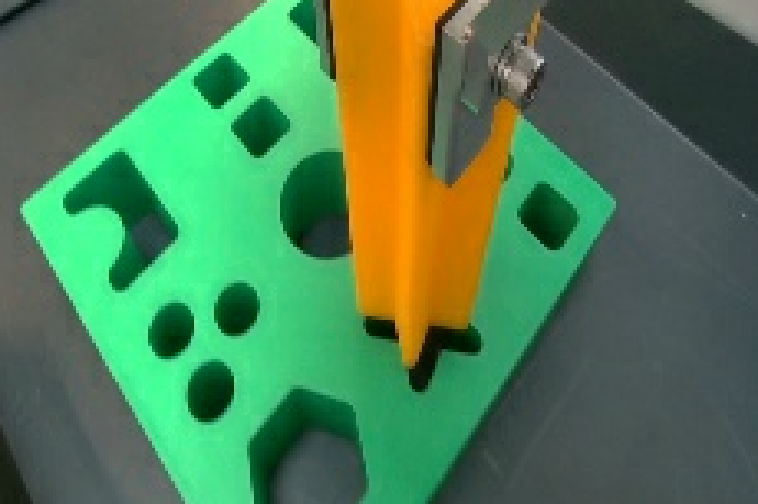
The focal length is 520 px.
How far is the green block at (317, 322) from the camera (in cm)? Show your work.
Physical span ≈ 23.9 cm
Opposite edges: (75, 164), (475, 425)
Span in the image = √((475 - 75)² + (425 - 164)²) = 478 px
Distance from the camera = focal length × physical span / span in the image = 520 × 23.9 / 478 = 26.0 cm
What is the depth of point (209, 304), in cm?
25.3
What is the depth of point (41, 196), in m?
0.279
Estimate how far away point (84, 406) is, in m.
0.280
